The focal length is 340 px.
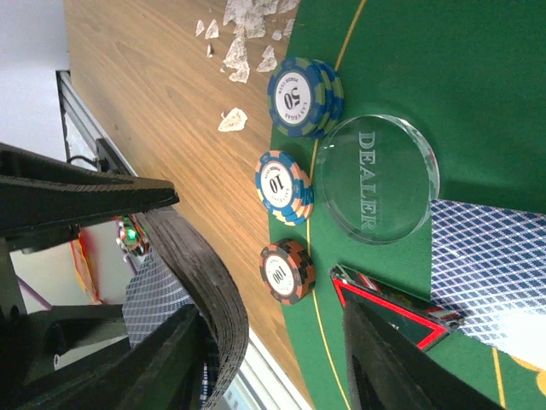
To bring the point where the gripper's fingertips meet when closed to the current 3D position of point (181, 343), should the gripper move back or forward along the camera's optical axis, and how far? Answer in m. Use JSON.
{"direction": "back", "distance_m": 0.021}

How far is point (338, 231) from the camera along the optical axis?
18.3cm

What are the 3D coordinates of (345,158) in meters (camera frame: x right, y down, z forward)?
(0.034, -0.023, 0.159)

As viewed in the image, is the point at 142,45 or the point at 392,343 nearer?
the point at 392,343

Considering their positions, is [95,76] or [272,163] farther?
[95,76]

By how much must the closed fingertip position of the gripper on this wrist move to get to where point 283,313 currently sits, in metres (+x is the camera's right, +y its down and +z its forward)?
(0.006, 0.044, 0.145)

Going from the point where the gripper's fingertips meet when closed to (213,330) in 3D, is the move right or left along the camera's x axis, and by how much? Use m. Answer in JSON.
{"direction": "left", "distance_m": 0.017}

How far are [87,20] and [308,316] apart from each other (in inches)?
17.76

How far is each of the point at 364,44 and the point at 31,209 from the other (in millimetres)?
142

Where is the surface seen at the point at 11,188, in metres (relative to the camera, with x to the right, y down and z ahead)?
(-0.075, -0.005, 0.094)

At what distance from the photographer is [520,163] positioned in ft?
0.374

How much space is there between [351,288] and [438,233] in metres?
0.055

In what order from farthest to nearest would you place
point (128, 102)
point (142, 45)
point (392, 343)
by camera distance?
point (128, 102) > point (142, 45) > point (392, 343)

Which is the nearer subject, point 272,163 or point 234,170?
point 272,163

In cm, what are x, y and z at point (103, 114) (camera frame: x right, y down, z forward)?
(-23.4, -12.6, 45.4)

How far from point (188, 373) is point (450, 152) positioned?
0.395 feet

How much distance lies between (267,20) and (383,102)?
0.091 metres

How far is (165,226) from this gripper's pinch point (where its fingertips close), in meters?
0.045

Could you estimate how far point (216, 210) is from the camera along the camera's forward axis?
28.3cm

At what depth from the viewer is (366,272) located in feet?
0.576

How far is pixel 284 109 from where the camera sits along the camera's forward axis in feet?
0.585

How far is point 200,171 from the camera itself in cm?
28.8

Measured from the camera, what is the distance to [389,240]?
5.94 inches

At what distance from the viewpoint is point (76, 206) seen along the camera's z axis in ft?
0.341

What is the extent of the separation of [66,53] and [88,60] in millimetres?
170

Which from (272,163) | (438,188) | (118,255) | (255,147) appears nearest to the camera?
(438,188)

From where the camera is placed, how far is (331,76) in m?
0.160
